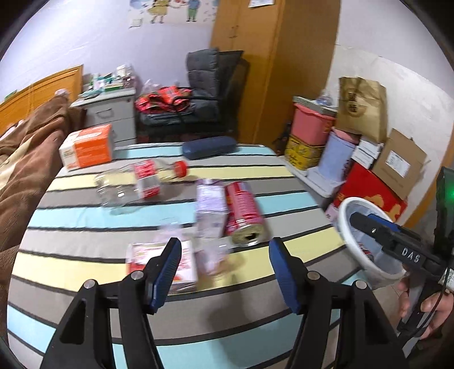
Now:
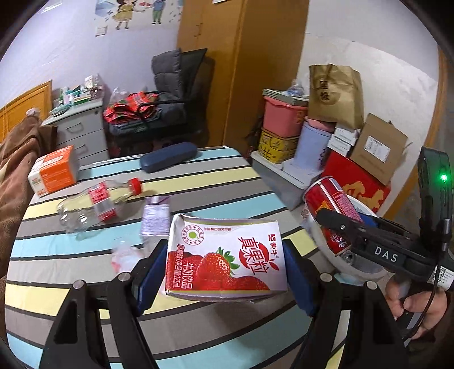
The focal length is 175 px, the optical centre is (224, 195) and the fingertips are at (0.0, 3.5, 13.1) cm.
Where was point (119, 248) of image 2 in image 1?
[163, 225]
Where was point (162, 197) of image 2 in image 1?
[212, 180]
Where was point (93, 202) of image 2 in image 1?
[138, 177]
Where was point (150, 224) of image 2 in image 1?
[206, 202]
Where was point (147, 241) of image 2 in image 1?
[200, 219]
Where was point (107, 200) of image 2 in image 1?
[154, 177]
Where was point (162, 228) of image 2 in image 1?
[218, 207]
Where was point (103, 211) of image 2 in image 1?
[147, 188]
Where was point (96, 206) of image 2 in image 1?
[140, 182]
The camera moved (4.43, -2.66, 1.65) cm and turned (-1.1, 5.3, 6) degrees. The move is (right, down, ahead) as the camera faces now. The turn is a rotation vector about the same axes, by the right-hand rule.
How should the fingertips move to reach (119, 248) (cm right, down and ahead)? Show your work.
In image 1: (163, 225)
Lens distortion: too large to triangulate
Estimated depth ≈ 21.4 cm
Right of the camera ≈ -15.3 cm
Down from the camera ≈ 7.6 cm
From the fingertips = (right, down, depth) − fingertips = (-15.3, 7.6, 21.4) − (0.0, 3.5, 13.1) = (-15.3, 4.1, 8.3) cm
Would closing now pinch that exact spot? no
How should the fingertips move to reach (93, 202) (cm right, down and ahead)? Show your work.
In image 1: (138, 177)
Lens distortion: too large to triangulate
Estimated depth ≈ 20.5 cm
Right of the camera ≈ -19.3 cm
Down from the camera ≈ 1.0 cm
From the fingertips = (right, down, depth) − fingertips = (-19.3, 1.0, 20.5) − (0.0, 3.5, 13.1) = (-19.3, -2.5, 7.4) cm
Would closing now pinch that exact spot? no
